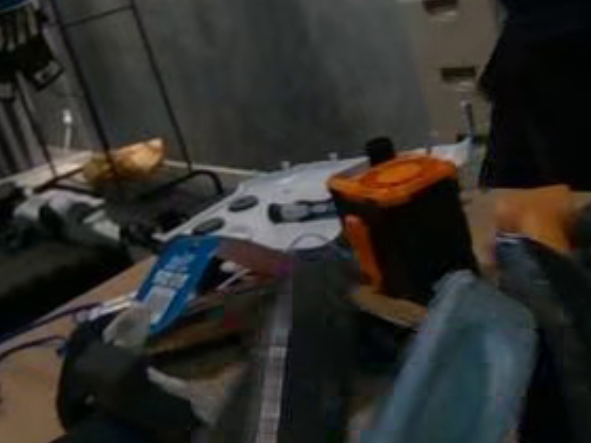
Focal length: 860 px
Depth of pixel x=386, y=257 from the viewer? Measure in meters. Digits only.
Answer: 0.517
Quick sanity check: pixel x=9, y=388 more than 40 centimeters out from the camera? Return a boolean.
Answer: true
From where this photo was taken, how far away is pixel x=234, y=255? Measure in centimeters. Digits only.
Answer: 61.4
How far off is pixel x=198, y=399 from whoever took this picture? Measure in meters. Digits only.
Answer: 0.429
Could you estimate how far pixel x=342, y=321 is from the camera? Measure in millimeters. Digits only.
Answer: 85
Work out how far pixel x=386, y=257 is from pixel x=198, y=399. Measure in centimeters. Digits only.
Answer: 14.9
